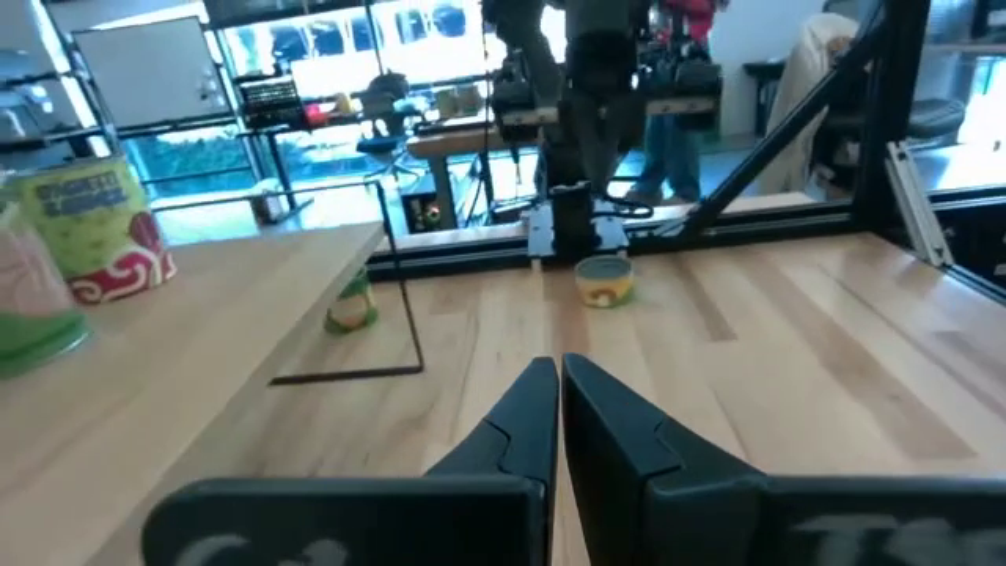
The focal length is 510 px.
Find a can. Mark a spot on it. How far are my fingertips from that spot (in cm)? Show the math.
Where the fingertips would meet: pixel (554, 377), depth ≈ 11.0 cm
Can: pixel (605, 282), depth ≈ 53.3 cm
Forward = object depth − fingertip depth = 53.3 − 11.0 = 42.3 cm
Right of the fingertips ≈ 9.2 cm
Down from the fingertips ≈ -2.6 cm
Distance = √(forward² + right² + down²) = √(42.3² + 9.2² + (-2.6)²) = 43.4 cm
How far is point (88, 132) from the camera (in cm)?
323.0
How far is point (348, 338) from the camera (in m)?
0.55
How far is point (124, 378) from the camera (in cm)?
23.4
